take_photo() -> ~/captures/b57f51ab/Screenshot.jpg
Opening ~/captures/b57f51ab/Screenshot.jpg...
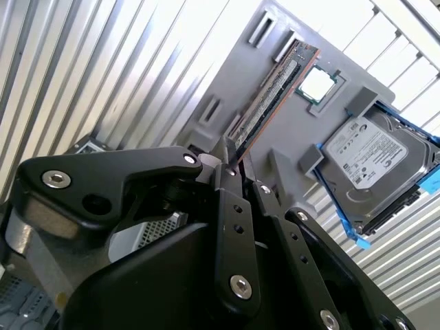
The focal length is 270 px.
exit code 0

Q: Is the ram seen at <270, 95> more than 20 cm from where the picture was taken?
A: no
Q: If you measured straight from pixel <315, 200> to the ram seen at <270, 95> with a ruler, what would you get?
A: ~32.9 cm
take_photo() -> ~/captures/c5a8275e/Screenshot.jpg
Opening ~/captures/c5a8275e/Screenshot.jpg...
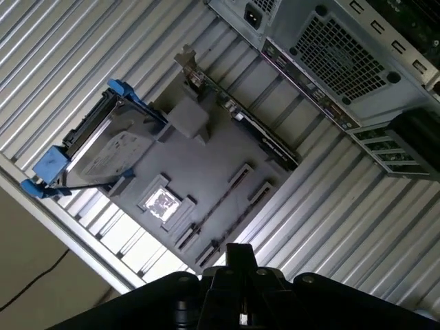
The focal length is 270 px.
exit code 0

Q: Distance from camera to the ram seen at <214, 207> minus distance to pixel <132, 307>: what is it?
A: ~27.9 cm
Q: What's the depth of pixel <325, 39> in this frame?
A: ~24.8 cm
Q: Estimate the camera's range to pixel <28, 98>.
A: ~37.1 cm
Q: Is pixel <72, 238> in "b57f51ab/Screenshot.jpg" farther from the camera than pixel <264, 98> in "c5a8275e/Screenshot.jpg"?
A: no
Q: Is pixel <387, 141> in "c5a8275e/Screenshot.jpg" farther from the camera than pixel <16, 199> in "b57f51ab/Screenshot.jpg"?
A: yes
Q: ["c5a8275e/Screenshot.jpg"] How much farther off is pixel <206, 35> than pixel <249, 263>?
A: ~23.7 cm
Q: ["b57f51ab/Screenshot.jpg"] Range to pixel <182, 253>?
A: ~7.3 cm
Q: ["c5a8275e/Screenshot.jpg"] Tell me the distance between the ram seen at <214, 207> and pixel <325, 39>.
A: ~23.3 cm
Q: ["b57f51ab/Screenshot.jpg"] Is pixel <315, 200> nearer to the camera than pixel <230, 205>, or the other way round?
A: pixel <230, 205>
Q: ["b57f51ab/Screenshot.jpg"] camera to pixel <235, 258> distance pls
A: ~7.0 cm
